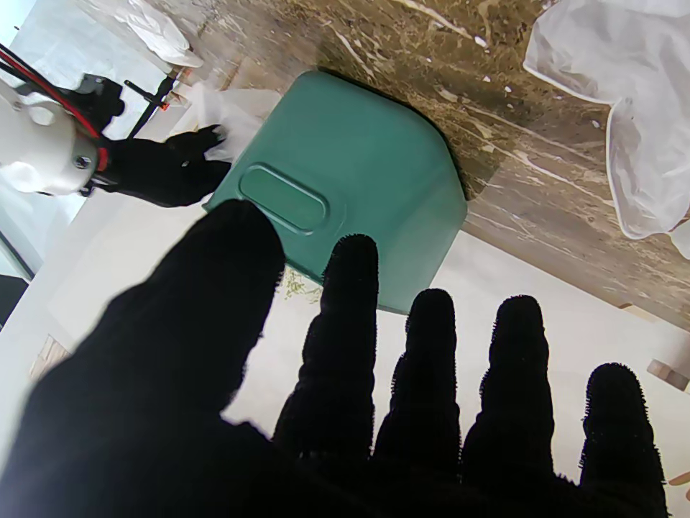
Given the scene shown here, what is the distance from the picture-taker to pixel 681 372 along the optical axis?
44.2cm

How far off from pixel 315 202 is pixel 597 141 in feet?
0.594

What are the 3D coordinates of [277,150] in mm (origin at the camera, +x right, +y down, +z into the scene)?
(-50, -84, 311)

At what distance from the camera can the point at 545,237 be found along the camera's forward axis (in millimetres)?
393

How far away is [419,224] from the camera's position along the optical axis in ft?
1.092

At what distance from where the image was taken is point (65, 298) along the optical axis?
108.6cm

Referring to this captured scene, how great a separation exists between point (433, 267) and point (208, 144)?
29.2cm

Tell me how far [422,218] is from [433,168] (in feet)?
0.144

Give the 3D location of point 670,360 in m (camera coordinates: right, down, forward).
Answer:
(0.416, 0.129, 0.451)

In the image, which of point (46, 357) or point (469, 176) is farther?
point (46, 357)

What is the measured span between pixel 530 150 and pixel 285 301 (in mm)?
603

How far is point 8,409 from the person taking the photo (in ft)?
3.522

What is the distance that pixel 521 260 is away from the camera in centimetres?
56.7

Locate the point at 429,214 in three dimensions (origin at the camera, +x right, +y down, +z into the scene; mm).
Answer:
(76, -39, 341)

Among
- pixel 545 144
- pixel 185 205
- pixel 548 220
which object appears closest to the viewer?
pixel 545 144

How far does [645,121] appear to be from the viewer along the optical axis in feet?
0.439

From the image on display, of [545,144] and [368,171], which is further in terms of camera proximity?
[368,171]

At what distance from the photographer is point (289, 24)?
0.291 m

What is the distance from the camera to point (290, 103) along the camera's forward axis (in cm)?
32.6

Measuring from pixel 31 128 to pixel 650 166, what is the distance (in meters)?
0.412

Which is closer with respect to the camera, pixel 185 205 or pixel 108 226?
pixel 185 205

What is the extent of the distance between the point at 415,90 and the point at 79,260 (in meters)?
1.124

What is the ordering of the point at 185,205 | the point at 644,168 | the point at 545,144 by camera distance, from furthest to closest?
1. the point at 185,205
2. the point at 545,144
3. the point at 644,168
